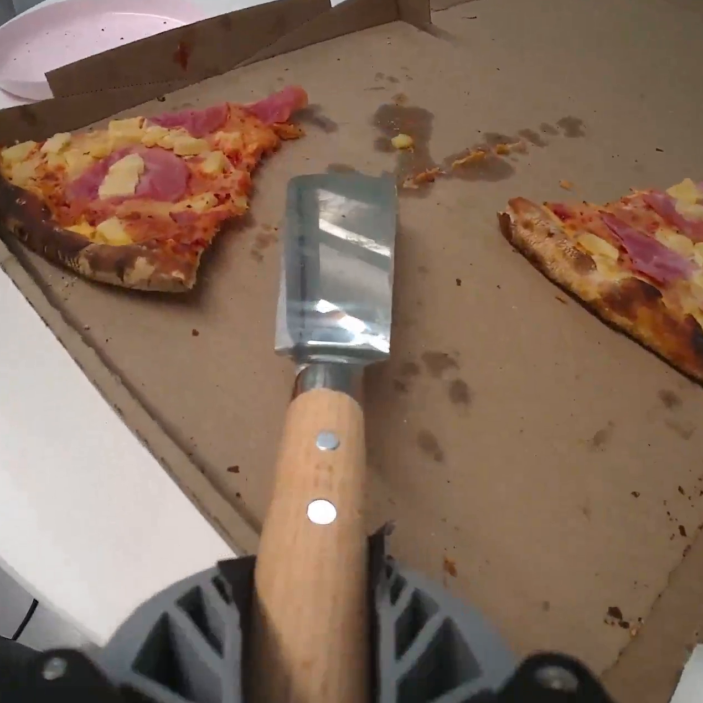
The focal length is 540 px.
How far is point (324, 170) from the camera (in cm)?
31.4
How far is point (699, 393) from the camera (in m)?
0.233
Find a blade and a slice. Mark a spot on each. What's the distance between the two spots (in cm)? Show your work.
Blade: at (338, 256), depth ≈ 19.2 cm
Slice: at (132, 195), depth ≈ 27.8 cm
Difference in the image plane ≈ 11.9 cm
Depth difference = 27.8 − 19.2 = 8.6 cm
Total distance = √(difference in the image plane² + depth difference²) = √(11.9² + 8.6²) = 14.7 cm
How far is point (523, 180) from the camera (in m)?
0.318
